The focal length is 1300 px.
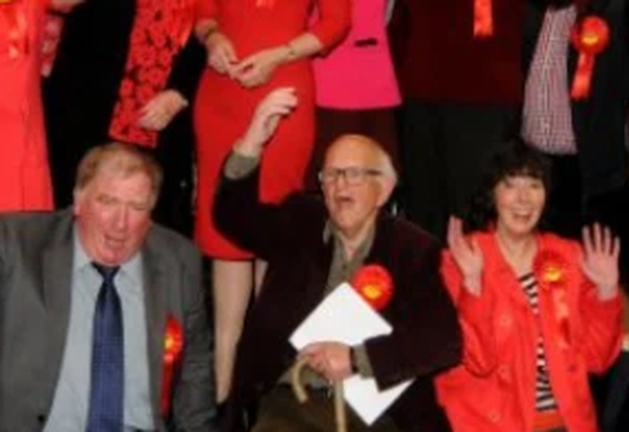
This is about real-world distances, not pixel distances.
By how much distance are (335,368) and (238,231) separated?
52 centimetres

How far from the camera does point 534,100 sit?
4305 mm

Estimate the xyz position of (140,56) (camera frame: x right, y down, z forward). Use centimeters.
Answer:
(-53, -49, 394)

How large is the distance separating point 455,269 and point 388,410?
16.7 inches

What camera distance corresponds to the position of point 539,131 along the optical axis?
4.30 m

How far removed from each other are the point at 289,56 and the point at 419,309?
92 centimetres

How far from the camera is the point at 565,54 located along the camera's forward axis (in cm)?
429

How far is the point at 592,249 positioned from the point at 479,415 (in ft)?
1.76

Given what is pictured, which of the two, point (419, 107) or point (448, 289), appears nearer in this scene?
point (448, 289)

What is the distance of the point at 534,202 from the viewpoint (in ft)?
11.4

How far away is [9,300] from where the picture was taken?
3.07 metres

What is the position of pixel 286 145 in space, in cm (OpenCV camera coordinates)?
(-8, -21, 392)

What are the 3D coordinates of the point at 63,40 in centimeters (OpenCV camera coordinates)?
(-76, -53, 390)

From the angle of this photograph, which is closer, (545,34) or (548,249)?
(548,249)

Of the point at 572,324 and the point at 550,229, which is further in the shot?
the point at 550,229

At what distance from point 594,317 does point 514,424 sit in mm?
375

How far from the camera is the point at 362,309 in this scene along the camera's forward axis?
3287mm

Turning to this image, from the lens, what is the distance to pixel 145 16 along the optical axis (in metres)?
3.92

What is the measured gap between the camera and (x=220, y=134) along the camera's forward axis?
393 cm

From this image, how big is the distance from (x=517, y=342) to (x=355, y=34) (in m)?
1.22

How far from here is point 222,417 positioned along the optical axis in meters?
3.86
